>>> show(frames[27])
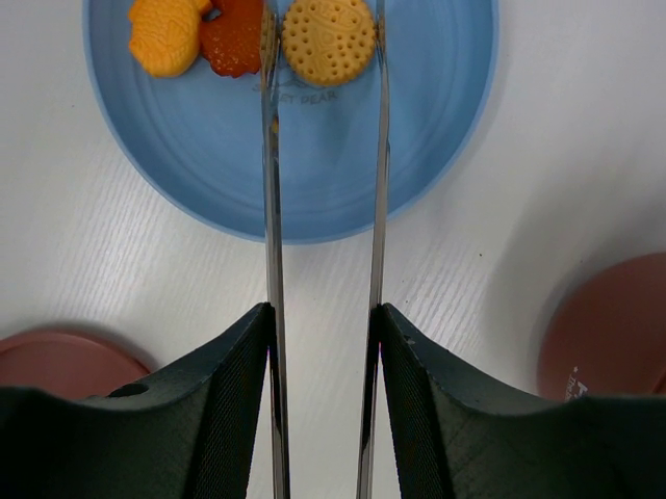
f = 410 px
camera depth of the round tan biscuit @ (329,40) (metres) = 0.205
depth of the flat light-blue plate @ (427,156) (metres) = 0.217
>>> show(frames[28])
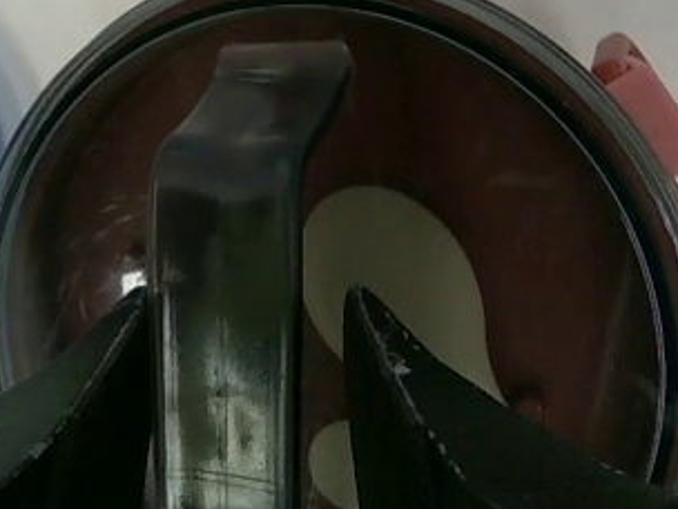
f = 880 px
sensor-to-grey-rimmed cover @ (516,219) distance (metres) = 0.164
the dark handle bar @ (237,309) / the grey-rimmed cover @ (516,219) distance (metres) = 0.069
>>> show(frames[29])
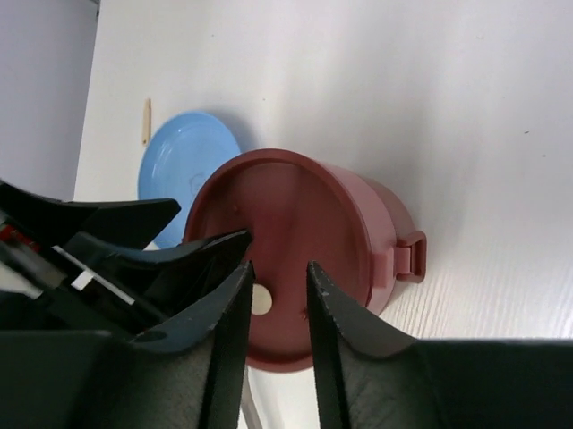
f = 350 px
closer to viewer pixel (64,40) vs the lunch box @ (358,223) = lunch box @ (358,223)
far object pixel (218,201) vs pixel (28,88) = pixel (28,88)
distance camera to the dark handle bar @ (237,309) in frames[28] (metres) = 0.115
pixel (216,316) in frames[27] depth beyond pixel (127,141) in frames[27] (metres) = 0.040
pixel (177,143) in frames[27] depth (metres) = 0.221
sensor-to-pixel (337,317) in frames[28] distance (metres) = 0.168
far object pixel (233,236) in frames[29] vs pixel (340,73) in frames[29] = pixel (340,73) in frames[29]
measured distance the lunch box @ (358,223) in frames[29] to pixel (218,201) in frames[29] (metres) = 0.109
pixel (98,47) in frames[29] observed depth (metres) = 0.613
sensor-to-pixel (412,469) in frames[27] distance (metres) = 0.094
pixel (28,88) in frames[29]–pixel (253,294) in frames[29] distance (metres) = 0.639
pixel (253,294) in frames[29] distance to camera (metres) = 0.233
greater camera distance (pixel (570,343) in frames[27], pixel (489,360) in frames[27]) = pixel (489,360) in frames[27]
